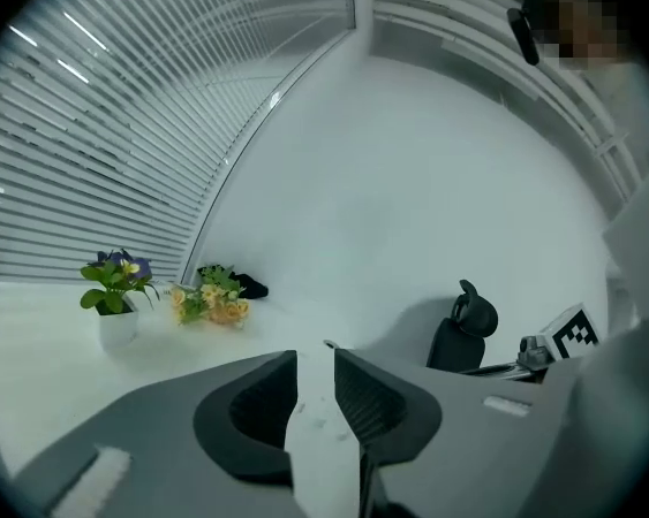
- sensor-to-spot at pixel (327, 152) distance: 30.7 in
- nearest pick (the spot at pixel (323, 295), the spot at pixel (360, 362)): the spot at pixel (360, 362)
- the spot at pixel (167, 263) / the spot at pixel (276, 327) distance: 15.8 in
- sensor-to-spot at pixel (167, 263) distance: 16.5 in
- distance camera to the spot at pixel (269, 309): 26.0 in
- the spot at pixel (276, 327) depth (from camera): 20.8 in
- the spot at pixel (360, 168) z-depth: 29.6 in
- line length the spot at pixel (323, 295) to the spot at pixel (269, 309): 9.0 in
